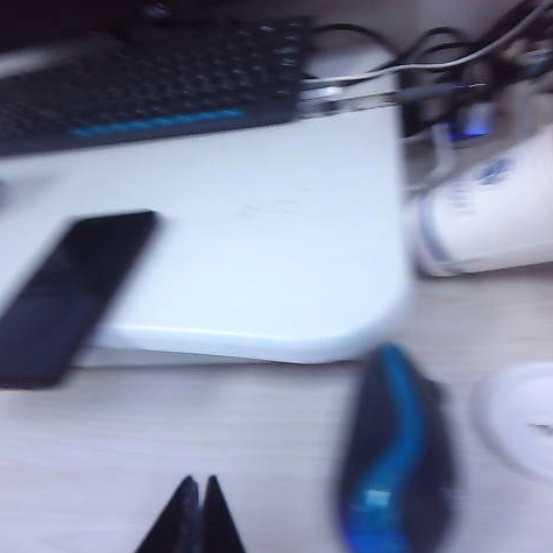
Are my finger tips less than 300 mm off from the phone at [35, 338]? Return a boolean.
True
what in-plane offset gets the end effector aligned with the mouse in the wrist cam view
(Unit: millimetres)
Right 58 mm, down 80 mm
how far forward must the claw go to be level with the white lid
(Unit: millimetres)
120 mm
How far from the tips of my gripper is the paper cup, in millimetres?
246 mm
Along the gripper's pointing direction, how far is the fingertip plane from the mouse, in millimetres?
61 mm
